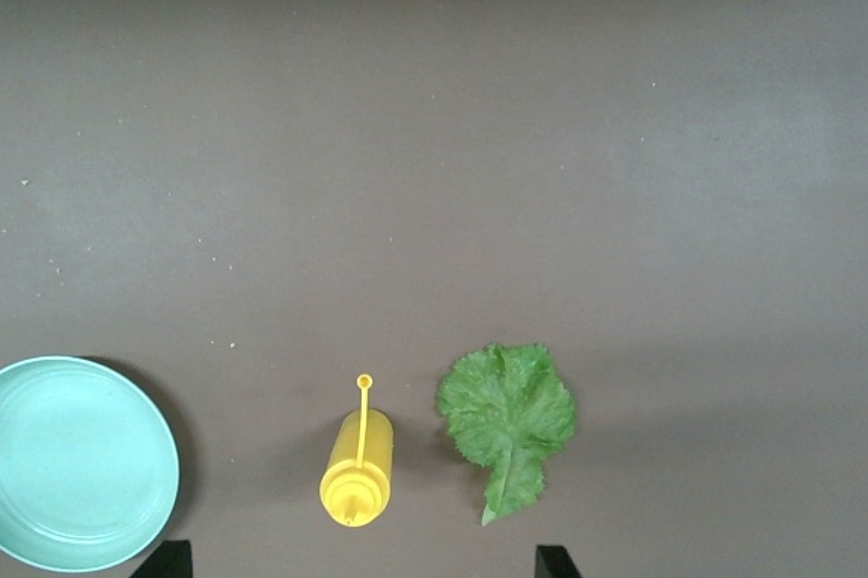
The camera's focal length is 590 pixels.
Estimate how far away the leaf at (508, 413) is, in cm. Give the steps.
Physical size ≈ 14.5 cm
Edge pixels: (483, 349), (540, 493)
Size in the image = √((540 − 483)² + (493 − 349)²) = 155 px
Distance from the camera = focal length × physical size ÷ size in the image = 590 × 14.5 ÷ 155 = 55.2 cm
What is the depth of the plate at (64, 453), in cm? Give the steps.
Physical size ≈ 19.6 cm
Edge pixels: (64, 357), (64, 571)
Size in the image = 571 − 357 = 214 px
Distance from the camera = focal length × physical size ÷ size in the image = 590 × 19.6 ÷ 214 = 54.0 cm
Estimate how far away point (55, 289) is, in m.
0.511
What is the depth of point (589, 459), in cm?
54.0
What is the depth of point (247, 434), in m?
0.532
